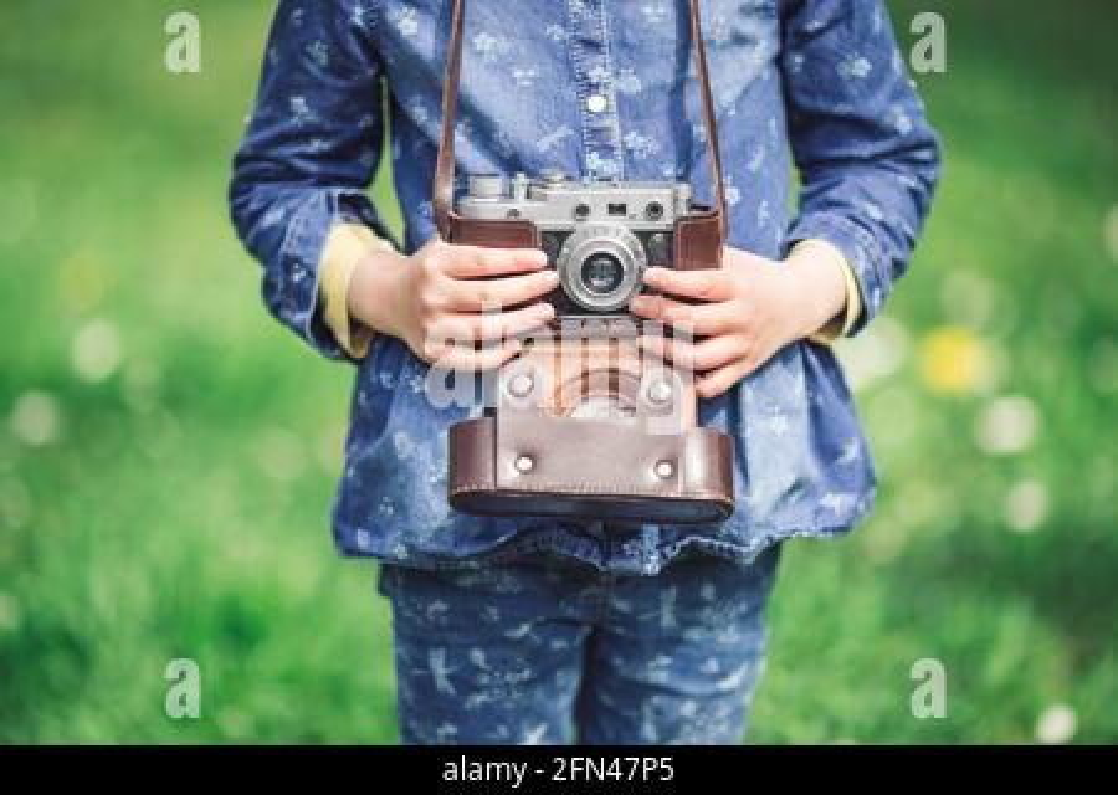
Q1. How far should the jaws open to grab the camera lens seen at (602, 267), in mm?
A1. 47 mm

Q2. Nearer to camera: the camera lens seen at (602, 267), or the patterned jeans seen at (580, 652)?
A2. the camera lens

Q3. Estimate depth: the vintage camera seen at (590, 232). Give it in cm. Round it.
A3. 127 cm

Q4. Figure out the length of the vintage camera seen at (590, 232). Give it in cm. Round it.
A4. 13 cm

